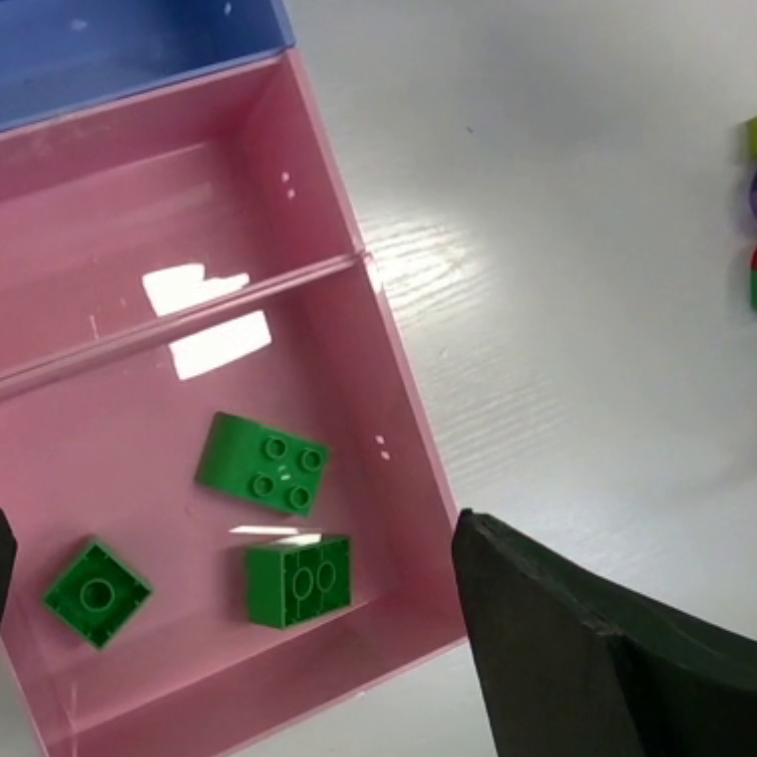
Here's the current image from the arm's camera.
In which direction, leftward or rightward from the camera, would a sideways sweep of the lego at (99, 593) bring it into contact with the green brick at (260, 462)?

rightward

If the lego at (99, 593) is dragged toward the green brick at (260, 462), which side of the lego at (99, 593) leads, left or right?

right

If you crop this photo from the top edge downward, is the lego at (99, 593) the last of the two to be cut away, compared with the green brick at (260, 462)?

yes

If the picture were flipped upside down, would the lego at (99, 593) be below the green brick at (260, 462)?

no

